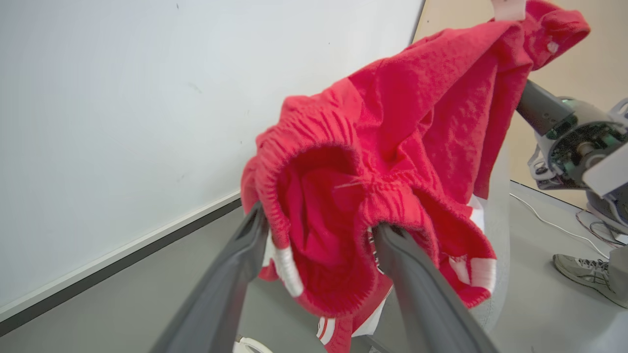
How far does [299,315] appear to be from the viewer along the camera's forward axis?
623 mm

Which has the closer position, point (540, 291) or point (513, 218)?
point (540, 291)

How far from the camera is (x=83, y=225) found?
49.9cm

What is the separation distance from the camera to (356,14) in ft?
2.981

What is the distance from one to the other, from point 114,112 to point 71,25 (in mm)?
154

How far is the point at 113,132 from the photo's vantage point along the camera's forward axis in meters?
0.474

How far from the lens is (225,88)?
64.2 cm

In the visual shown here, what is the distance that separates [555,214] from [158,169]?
1639 millimetres

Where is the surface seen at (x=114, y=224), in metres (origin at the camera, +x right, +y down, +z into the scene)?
(-0.477, 0.088, 0.552)

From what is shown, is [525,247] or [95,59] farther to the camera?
[525,247]

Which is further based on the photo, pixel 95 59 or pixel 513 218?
pixel 513 218

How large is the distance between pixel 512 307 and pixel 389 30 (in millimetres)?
1284

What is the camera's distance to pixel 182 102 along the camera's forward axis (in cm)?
56.4

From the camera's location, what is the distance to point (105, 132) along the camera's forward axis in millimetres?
463

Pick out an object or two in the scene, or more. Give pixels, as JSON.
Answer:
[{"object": "clothing", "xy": [372, 162]}]

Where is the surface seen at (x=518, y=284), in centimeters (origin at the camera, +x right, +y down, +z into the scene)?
(67.5, 31.9, 75.5)

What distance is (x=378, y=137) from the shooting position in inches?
5.29

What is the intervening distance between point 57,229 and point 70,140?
7.60 inches
